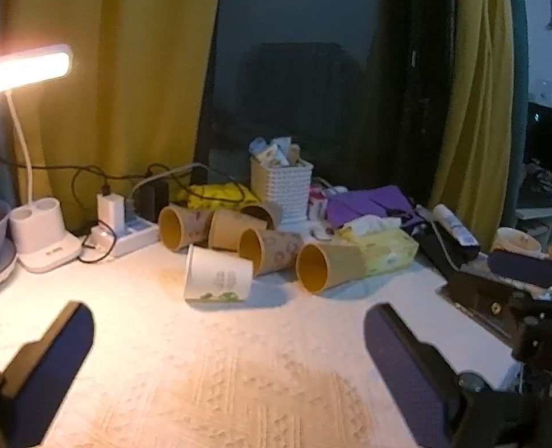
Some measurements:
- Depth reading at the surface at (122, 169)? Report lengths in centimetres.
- 54.4 cm
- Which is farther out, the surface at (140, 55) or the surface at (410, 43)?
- the surface at (410, 43)
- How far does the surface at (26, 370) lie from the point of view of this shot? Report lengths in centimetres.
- 6.8 cm
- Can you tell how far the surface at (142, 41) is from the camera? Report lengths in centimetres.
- 46.3 cm
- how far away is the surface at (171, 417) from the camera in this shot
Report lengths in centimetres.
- 27.1 cm
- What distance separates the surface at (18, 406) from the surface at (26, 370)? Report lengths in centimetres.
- 1.1 cm
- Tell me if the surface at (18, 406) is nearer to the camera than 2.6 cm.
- no
